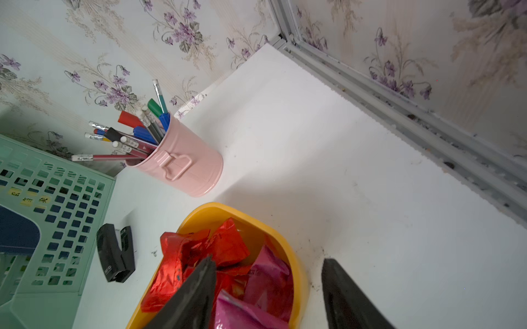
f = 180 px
### Robot, how far forward along the gripper's axis is the bags @ (219, 246) from your fingertips?
A) 8.4 cm B) 5.5 cm
A

### can u tell if the bags @ (219, 246) is left or right of gripper
A) left B) right
A

